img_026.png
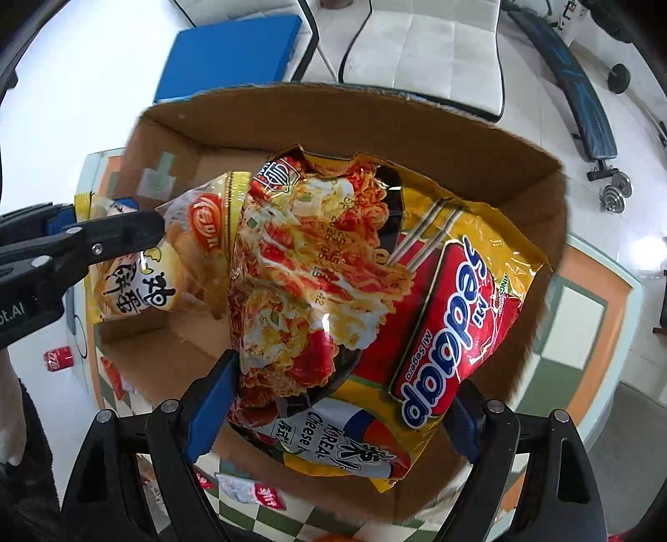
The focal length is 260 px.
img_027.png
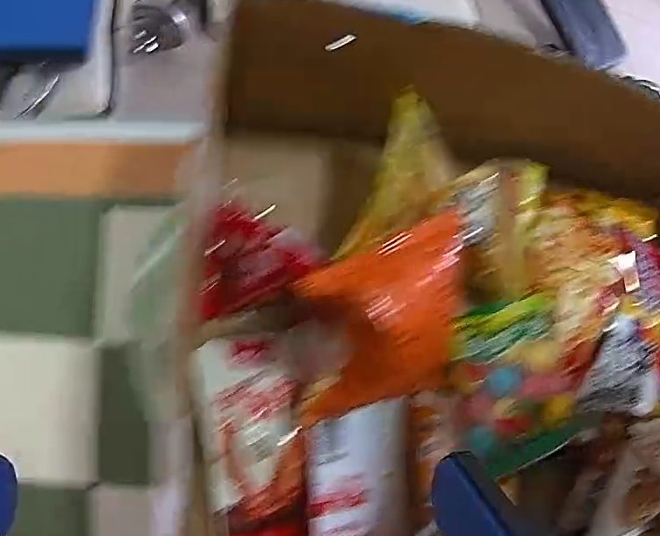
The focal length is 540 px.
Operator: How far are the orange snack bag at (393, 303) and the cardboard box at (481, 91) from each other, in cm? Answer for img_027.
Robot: 12.2
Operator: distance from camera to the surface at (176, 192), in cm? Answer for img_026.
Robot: 24.5
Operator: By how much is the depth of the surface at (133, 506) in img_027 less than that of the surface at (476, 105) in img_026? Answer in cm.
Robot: 16.9
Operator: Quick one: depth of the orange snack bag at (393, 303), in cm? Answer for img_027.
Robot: 21.7
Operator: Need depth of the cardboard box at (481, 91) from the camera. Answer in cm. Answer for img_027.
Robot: 25.6
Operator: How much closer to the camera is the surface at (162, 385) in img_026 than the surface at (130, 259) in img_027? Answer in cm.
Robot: 9.7
